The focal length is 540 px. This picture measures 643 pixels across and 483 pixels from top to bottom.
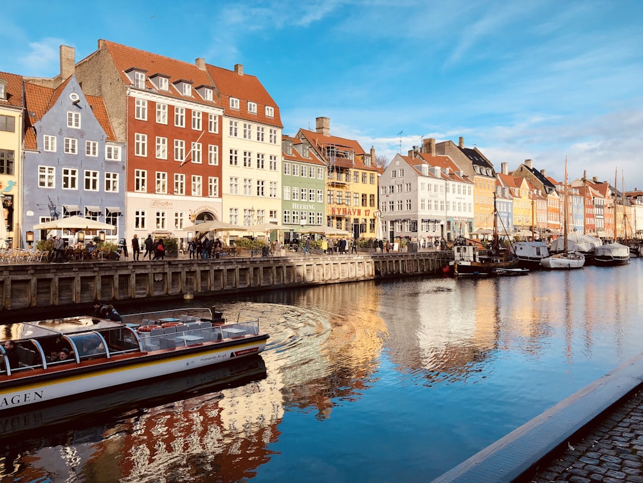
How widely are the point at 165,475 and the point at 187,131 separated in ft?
139

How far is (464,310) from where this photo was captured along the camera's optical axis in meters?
31.0

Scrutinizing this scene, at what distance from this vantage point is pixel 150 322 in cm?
1755

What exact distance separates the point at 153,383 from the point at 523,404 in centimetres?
1040

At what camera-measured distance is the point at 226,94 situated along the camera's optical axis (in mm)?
53188

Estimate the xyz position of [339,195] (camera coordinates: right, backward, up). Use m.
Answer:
(2.32, -67.94, 5.81)

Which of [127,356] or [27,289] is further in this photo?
[27,289]

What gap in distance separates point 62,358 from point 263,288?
24.5 metres

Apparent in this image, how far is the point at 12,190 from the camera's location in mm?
36844

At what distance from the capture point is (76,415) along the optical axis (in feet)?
44.1

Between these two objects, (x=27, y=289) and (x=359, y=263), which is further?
(x=359, y=263)

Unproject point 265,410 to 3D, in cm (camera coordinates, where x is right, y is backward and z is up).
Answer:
(-141, -1366, -429)

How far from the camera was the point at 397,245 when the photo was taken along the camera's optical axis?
57656mm

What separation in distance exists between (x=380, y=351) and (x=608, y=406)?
1104 centimetres

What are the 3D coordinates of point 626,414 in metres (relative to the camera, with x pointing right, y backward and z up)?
(5.37, -9.46, -3.04)

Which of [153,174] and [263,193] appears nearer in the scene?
[153,174]

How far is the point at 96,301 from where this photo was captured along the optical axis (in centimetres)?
1808

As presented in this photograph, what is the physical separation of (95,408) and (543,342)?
54.6 ft

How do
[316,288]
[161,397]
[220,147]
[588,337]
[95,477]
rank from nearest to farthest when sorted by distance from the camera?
[95,477] → [161,397] → [588,337] → [316,288] → [220,147]

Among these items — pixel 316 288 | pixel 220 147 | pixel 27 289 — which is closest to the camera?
pixel 27 289

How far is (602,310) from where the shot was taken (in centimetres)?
3067

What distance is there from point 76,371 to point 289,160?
156 feet

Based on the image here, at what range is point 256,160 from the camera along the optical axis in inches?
2175
